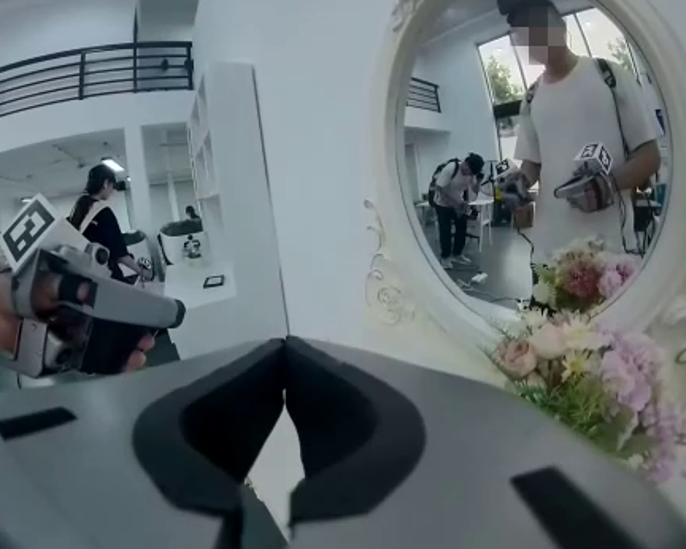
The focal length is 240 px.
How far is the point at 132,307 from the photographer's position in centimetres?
14.1

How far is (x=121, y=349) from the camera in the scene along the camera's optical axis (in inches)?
5.98

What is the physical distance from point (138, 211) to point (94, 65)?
216.2cm

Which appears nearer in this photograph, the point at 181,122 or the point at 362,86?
the point at 362,86

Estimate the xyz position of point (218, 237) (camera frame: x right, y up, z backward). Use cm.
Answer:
(-86.6, 24.2, -150.8)

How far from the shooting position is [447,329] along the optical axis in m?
0.458

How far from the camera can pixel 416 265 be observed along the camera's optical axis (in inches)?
18.67

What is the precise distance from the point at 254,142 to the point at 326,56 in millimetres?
584

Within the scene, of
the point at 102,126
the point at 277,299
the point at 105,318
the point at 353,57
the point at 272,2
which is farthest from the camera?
the point at 102,126

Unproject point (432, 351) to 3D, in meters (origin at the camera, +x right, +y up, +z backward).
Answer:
(0.185, -0.159, -0.500)

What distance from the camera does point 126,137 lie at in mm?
1719

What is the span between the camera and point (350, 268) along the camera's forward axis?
2.307ft

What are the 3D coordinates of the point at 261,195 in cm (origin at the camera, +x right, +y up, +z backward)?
(-37.2, 36.0, -101.6)

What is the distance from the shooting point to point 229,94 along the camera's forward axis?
79.2cm

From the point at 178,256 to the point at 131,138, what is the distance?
64.95 inches

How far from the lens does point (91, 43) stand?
1.034 meters

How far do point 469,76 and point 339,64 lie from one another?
0.348m

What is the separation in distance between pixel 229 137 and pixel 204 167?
2.113ft

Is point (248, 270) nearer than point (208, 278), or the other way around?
point (248, 270)

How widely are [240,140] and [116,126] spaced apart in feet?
8.068

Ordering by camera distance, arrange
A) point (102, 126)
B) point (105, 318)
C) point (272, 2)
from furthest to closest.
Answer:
point (102, 126)
point (272, 2)
point (105, 318)

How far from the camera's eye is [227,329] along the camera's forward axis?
107.8cm
